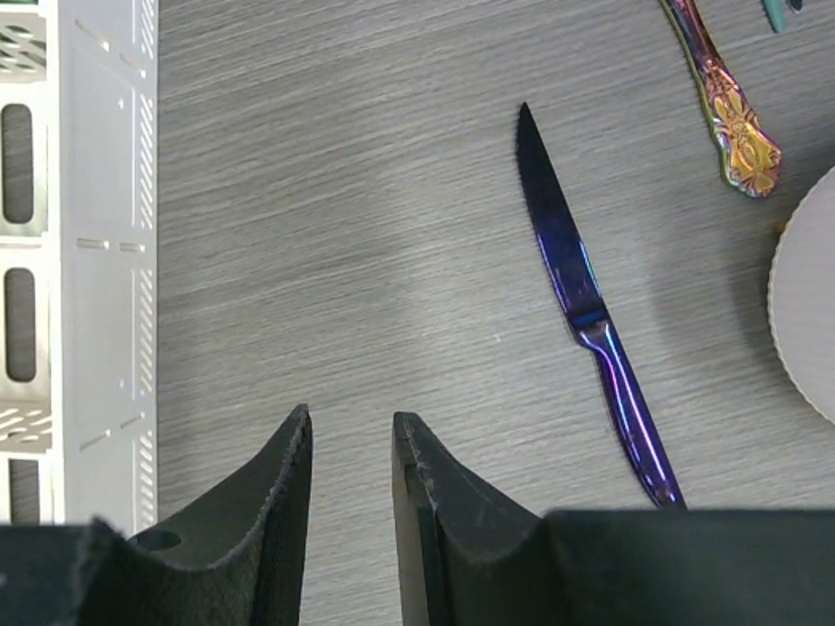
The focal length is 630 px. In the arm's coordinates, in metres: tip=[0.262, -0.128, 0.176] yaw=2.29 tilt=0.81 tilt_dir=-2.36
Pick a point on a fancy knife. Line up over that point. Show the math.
Fancy knife: pixel (751, 159)
Where the gripper would land: (382, 358)
Error right in the image ≈ 0.172 m
Error up in the image ≈ 0.093 m
Image right, in the arm's axes = (cos(yaw), sin(yaw)) = (cos(2.29), sin(2.29)) = (-0.659, 0.752)
Image up, in the arm's axes = (-sin(yaw), cos(yaw)) = (-0.752, -0.659)
Move = error right × image right + error up × image up = 0.172 × (-0.659, 0.752) + 0.093 × (-0.752, -0.659) = (-0.183, 0.068) m
New position = tip + move = (0.262, -0.128) + (-0.183, 0.068) = (0.079, -0.060) m
Distance to move = √((-0.183)² + 0.068²) = 0.195 m
Lined up already (within 0.02 m)? 0.195 ≥ 0.02, so no
